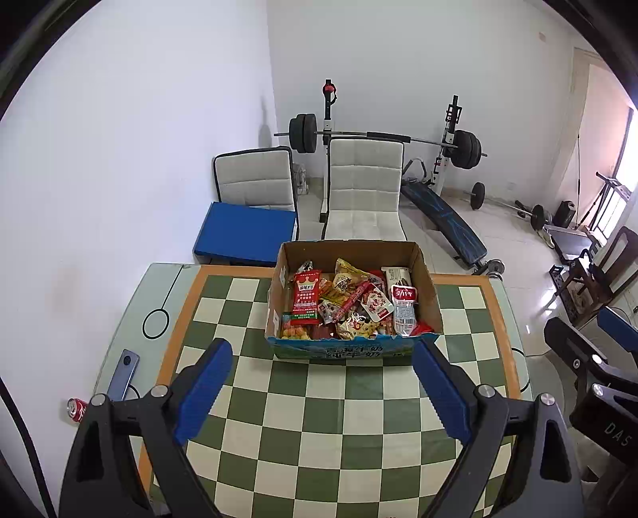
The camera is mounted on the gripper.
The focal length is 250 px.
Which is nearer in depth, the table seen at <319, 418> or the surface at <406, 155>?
the table seen at <319, 418>

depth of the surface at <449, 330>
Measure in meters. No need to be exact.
around 0.52 m

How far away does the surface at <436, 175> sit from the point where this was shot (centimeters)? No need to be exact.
around 184 cm

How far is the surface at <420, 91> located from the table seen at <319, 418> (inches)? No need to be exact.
around 88 in

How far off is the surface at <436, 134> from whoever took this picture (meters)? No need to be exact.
around 1.78 m

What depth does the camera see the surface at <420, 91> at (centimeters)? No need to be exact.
around 152 cm

